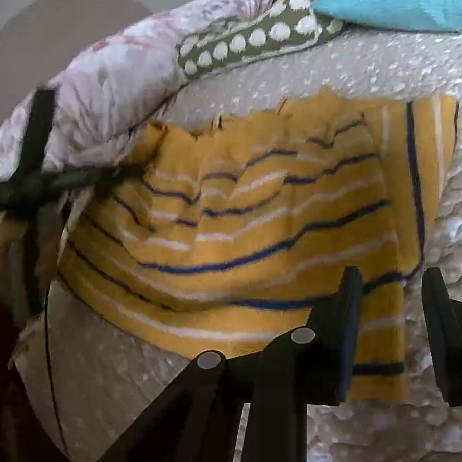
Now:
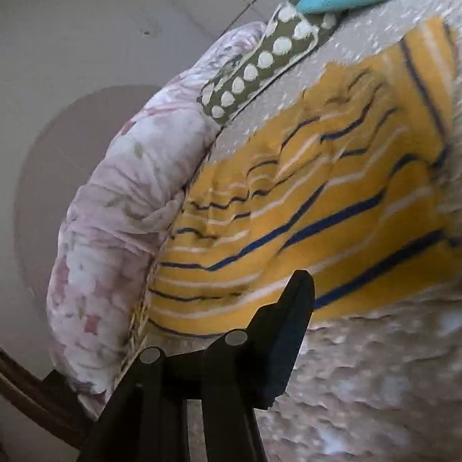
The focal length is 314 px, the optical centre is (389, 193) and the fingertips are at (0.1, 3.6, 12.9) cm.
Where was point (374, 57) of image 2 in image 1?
[372, 103]
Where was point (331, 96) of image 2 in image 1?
[316, 133]
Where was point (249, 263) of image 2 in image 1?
[184, 282]
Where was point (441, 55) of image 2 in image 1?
[443, 144]
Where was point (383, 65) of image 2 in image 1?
[380, 121]
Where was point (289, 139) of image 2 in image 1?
[257, 161]
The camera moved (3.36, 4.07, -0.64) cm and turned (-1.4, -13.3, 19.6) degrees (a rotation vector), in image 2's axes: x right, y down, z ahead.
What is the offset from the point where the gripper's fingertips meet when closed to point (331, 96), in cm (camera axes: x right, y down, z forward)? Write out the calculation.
Same point in image 1: (316, 133)
Lens distortion: too large to triangulate
Estimated depth ≈ 26.1 cm
Right of the camera ≈ -5.1 cm
Down from the camera ≈ -8.5 cm
Offset = (right, down, depth) − fingertips = (-5.1, -8.5, 26.1) − (0.1, 3.6, 12.9) = (-5.2, -12.1, 13.2) cm
Between the fingers? no
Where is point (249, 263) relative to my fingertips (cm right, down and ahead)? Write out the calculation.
Same point in image 1: (184, 282)
Lens distortion: too large to triangulate
Estimated depth ≈ 20.4 cm
Right of the camera ≈ -10.0 cm
Down from the camera ≈ 5.0 cm
Offset = (right, down, depth) − fingertips = (-10.0, 5.0, 20.4) − (0.1, 3.6, 12.9) = (-10.1, 1.4, 7.5) cm
Between the fingers? no
